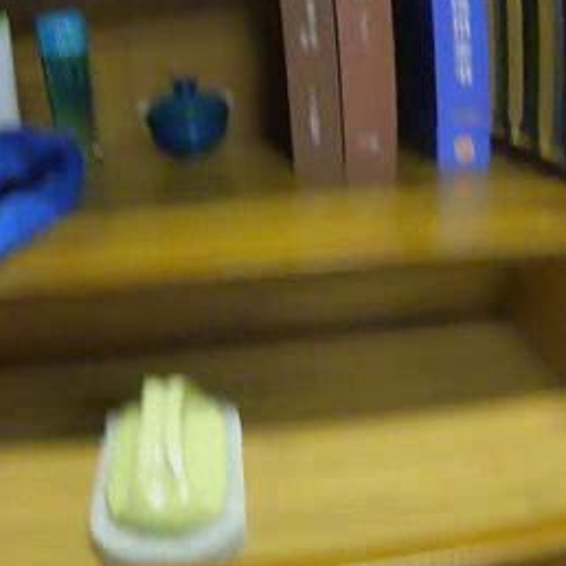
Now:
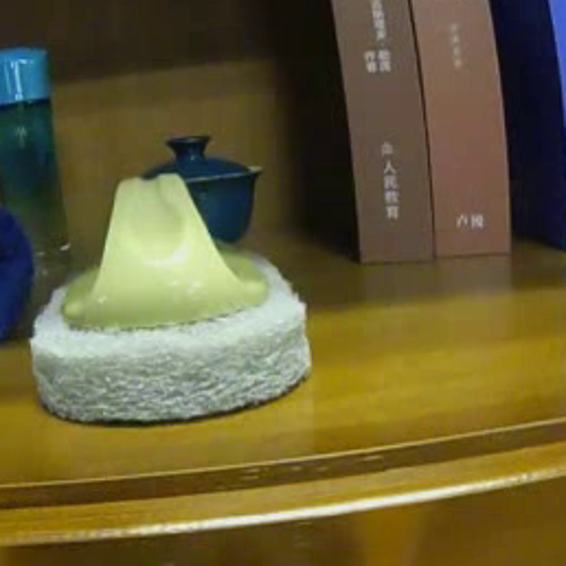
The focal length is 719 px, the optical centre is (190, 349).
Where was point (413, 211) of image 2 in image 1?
[329, 139]
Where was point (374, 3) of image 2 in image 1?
[309, 0]
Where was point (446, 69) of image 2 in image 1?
[356, 47]
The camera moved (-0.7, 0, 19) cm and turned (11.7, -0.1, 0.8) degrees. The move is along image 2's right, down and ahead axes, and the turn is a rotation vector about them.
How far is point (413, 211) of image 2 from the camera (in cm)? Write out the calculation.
In image 1: (329, 139)
Lens distortion: too large to triangulate
Estimated depth: about 31.5 cm
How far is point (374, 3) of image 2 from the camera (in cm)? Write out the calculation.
In image 1: (309, 0)
Lens distortion: too large to triangulate
Estimated depth: about 28.2 cm
